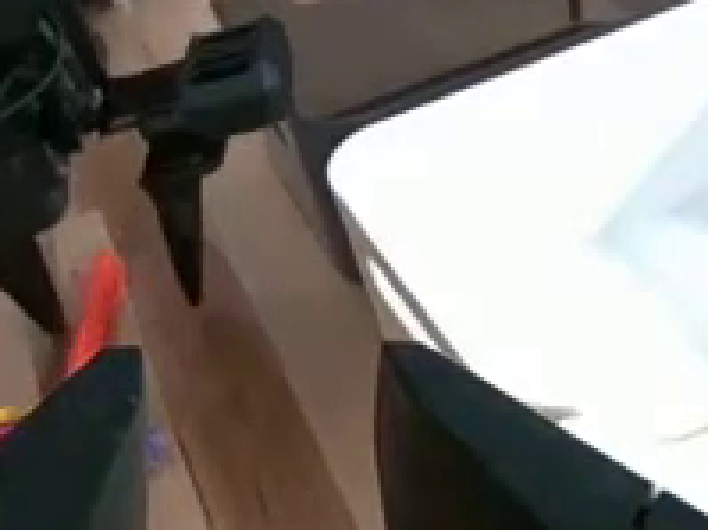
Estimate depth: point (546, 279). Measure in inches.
16.9 in
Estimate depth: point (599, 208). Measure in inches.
17.2 in
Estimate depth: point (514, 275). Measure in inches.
17.0 in
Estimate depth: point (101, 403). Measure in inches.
3.6 in
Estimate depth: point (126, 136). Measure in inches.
21.9 in
